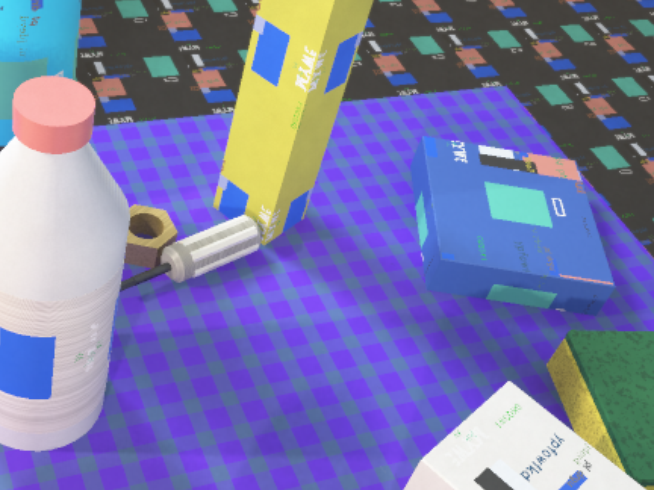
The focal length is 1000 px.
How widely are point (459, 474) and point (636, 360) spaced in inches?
6.68

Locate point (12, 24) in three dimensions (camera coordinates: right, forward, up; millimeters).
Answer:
(-151, 466, 106)

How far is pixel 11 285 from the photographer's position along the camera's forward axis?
0.379 m

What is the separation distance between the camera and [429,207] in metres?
0.623

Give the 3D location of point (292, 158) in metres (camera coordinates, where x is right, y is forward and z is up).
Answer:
(-0.019, 0.551, 0.048)

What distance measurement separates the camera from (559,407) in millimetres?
563

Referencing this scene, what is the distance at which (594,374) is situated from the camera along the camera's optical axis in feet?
1.779

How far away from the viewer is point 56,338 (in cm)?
40.3

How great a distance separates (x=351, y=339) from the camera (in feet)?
1.838

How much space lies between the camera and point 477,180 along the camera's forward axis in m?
0.643

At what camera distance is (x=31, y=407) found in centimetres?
43.4

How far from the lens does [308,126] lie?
0.542m

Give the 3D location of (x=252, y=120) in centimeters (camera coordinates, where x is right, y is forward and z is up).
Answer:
(-4.2, 55.2, 6.9)
